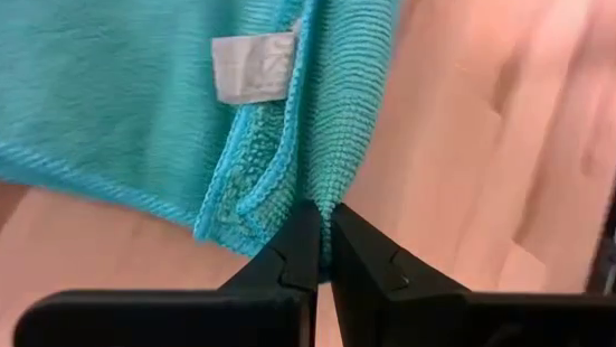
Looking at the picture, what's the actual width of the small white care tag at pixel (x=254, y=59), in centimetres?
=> I'd estimate 2.4 centimetres.
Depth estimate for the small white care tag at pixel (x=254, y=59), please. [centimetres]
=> 11.2 centimetres, roughly.
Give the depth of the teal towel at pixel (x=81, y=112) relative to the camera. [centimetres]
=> Approximately 10.4 centimetres.
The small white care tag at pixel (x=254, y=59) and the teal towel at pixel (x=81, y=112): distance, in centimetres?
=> Estimated: 5.3 centimetres.
